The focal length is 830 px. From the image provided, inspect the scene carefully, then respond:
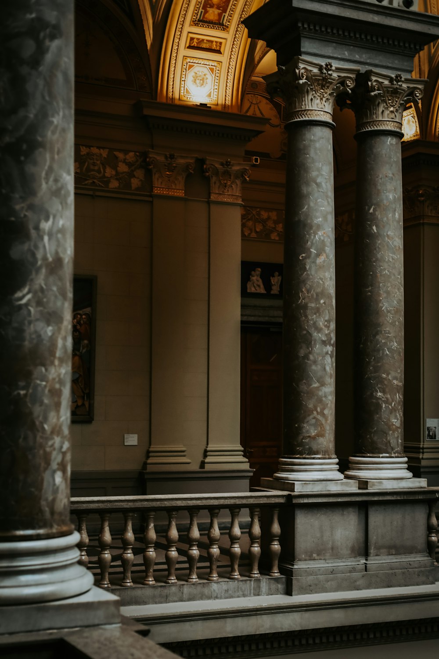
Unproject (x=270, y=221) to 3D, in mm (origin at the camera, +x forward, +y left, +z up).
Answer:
(14398, -881, 1881)

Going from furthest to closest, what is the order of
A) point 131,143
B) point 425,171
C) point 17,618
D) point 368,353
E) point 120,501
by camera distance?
point 425,171 > point 131,143 > point 368,353 > point 120,501 > point 17,618

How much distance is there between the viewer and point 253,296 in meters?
13.8

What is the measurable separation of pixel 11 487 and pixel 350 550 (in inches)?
189

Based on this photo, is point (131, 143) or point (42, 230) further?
point (131, 143)

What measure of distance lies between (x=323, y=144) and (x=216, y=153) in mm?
4321

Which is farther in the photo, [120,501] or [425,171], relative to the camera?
[425,171]

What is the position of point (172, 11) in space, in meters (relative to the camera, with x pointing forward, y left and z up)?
(11.71, 0.66, 4.49)

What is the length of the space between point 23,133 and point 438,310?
36.8 feet

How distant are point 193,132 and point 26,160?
27.6 ft

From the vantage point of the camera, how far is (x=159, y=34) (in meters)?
11.8

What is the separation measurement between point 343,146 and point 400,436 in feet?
26.1

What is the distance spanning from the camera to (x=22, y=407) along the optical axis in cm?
362

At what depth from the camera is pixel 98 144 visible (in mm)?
11461

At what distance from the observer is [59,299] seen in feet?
12.4

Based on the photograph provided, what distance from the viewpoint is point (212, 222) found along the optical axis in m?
12.0

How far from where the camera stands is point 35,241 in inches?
146

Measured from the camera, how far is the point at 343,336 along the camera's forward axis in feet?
50.0

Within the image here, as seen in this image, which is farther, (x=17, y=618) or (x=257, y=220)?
(x=257, y=220)

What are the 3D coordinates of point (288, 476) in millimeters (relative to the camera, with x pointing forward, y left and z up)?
(7586, -633, -1349)

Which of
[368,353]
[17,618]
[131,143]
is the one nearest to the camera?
[17,618]

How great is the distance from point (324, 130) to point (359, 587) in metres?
4.30

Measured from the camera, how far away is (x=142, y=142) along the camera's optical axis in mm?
11695
